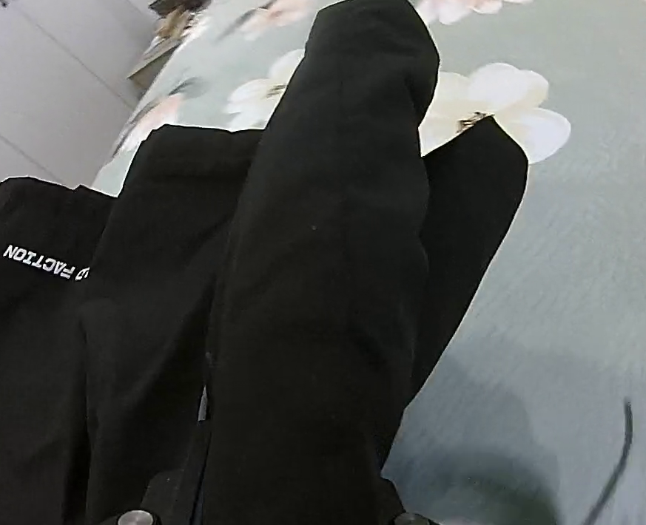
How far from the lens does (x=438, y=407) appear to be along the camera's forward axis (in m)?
0.251

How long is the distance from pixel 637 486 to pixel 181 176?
279 mm

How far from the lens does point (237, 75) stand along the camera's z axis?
704 millimetres

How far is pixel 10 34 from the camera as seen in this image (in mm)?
1239

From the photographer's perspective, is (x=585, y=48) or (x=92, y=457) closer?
(x=92, y=457)

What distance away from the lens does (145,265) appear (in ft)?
0.659

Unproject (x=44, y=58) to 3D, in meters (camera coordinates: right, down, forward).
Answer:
(-1.019, -0.825, 1.367)

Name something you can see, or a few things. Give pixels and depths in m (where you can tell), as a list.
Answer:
- black garment (288, 302)
- floral bedsheet (644, 288): 0.225 m

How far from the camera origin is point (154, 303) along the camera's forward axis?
7.52 inches

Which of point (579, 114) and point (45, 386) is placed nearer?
point (45, 386)

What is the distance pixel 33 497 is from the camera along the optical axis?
17.8cm

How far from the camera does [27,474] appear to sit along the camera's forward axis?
0.184 m

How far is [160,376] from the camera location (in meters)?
0.173

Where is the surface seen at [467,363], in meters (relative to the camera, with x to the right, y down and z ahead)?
(0.088, 0.058, 0.258)

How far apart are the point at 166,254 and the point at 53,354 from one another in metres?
0.088

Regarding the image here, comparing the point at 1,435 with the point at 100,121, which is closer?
the point at 1,435

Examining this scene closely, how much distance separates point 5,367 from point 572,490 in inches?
12.81

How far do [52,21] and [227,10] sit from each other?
928 mm
